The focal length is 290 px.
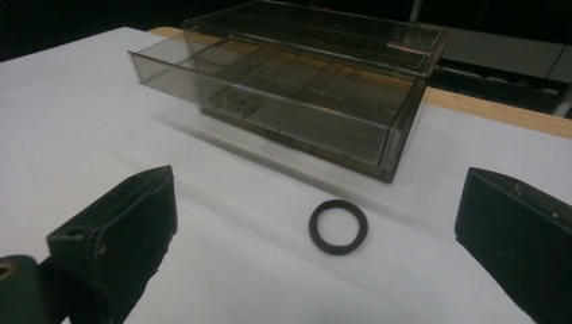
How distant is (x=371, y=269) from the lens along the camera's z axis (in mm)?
205

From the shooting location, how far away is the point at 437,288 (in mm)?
196

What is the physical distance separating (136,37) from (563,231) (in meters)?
0.658

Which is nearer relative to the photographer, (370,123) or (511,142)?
(370,123)

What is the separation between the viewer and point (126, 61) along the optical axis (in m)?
0.473

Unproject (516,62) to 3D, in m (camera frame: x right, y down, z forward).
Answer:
(1.163, -0.499, 1.469)

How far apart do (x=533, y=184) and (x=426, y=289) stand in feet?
0.556

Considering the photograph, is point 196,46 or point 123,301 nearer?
point 123,301

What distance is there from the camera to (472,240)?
83mm

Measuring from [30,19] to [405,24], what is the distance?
71.8 cm

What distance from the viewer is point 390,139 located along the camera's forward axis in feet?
0.542

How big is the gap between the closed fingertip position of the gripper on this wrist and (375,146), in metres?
0.077

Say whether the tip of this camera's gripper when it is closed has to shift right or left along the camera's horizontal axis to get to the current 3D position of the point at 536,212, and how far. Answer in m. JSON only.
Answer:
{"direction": "right", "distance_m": 0.048}

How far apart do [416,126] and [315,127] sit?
20.4 cm

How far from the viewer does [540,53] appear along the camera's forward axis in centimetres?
139.5

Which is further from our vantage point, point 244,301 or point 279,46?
point 279,46

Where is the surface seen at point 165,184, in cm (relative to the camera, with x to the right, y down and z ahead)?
(-3.3, 0.6, 8.0)

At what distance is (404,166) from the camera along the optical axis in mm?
289

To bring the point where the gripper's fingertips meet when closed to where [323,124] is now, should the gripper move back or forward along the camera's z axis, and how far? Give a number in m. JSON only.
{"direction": "forward", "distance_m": 0.072}

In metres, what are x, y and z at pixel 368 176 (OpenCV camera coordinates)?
(0.078, 0.014, 0.275)

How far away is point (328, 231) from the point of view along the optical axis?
23.0 cm

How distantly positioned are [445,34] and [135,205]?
309 millimetres

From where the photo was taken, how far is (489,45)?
1504 millimetres

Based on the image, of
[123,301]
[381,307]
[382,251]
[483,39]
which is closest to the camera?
[123,301]

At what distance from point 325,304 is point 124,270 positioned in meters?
0.153

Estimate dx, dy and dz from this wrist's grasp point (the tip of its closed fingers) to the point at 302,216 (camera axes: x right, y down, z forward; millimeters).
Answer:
(5, 38, 128)

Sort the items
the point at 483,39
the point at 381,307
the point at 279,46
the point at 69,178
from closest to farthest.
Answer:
the point at 381,307 < the point at 279,46 < the point at 69,178 < the point at 483,39
